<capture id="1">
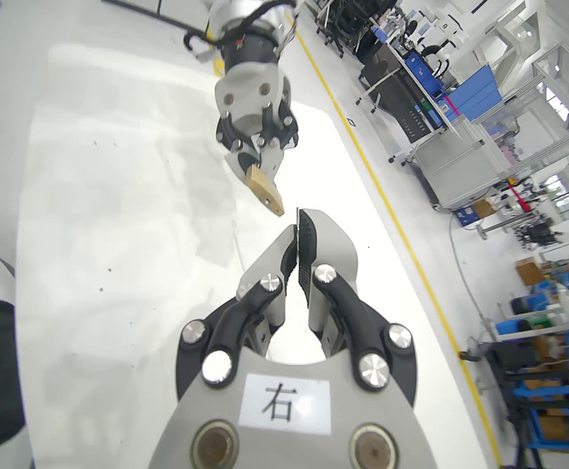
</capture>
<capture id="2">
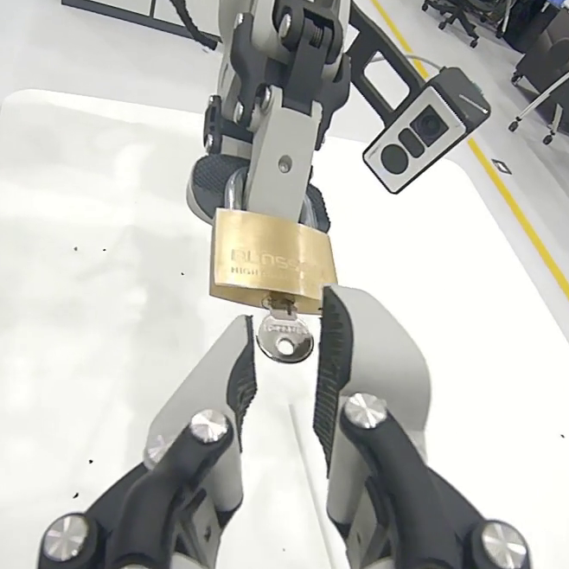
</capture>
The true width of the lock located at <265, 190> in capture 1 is 0.021 m.
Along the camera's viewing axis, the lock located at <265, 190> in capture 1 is 0.192 m out.
